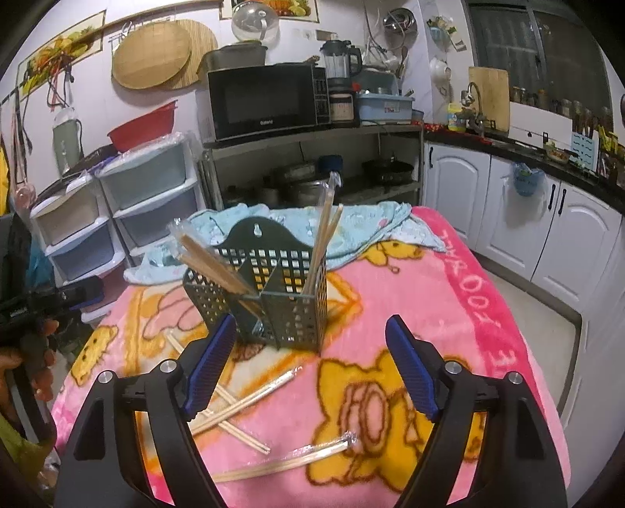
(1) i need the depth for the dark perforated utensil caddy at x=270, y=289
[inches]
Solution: About 10.9 inches.
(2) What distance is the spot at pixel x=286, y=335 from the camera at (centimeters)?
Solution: About 29.4 centimeters.
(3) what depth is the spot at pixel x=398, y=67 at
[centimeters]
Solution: About 107.4 centimeters.
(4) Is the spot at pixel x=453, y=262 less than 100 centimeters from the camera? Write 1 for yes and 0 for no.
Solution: 1
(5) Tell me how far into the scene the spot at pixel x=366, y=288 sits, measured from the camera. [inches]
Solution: About 15.6 inches.
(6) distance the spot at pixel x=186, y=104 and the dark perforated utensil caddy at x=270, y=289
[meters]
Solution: About 1.042 meters.
